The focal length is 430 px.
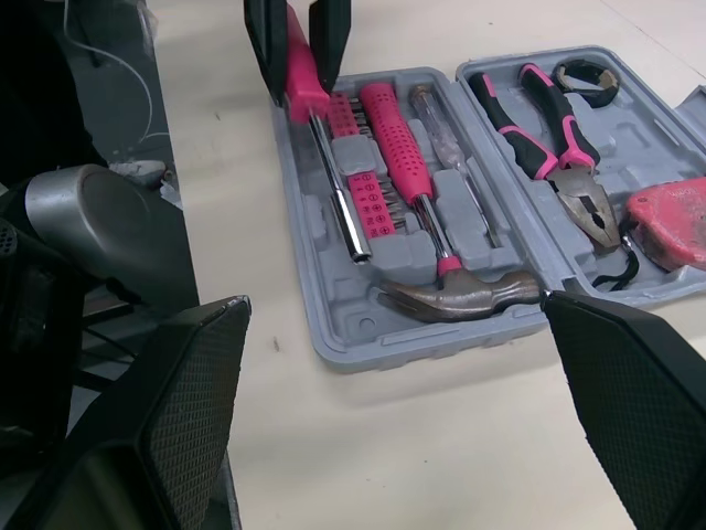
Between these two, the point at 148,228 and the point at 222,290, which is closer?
the point at 222,290

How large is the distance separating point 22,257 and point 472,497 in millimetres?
284

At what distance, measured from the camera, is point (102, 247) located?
0.333 m

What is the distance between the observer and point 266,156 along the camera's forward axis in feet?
0.925

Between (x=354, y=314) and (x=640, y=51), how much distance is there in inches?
13.41

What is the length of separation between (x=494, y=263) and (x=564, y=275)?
33 millimetres

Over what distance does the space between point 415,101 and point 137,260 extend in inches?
9.80

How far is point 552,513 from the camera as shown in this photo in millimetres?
171

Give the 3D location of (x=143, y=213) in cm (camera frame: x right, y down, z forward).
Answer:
(-17.8, -4.5, 36.3)

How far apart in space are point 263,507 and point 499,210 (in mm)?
183

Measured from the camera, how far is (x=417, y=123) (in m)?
0.281

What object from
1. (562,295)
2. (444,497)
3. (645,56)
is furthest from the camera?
(645,56)

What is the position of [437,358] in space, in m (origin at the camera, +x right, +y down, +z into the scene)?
(0.039, 0.043, 0.206)

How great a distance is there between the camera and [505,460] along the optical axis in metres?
0.181

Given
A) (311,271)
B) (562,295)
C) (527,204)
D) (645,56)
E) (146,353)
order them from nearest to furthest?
(146,353) < (562,295) < (311,271) < (527,204) < (645,56)

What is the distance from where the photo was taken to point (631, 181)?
0.248m

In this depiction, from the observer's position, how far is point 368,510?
172 mm

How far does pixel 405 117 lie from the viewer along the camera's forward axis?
0.285 metres

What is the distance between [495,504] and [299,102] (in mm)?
198

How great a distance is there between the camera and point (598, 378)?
3.08 inches

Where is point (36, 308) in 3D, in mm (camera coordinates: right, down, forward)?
(-197, 25, 264)

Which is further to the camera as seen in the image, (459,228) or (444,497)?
(459,228)

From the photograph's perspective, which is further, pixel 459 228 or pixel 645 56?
pixel 645 56
